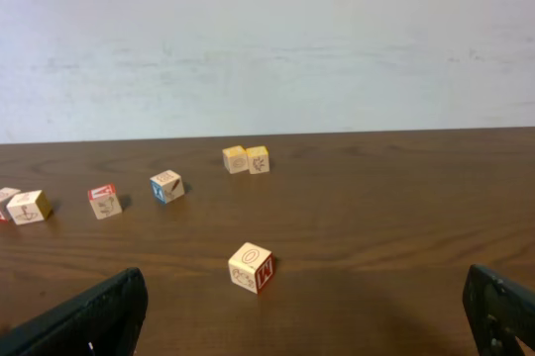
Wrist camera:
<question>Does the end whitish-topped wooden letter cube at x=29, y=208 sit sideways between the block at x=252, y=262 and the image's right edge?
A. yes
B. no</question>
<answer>B</answer>
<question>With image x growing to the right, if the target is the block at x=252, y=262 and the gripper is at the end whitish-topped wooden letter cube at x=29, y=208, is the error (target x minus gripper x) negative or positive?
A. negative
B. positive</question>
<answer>B</answer>
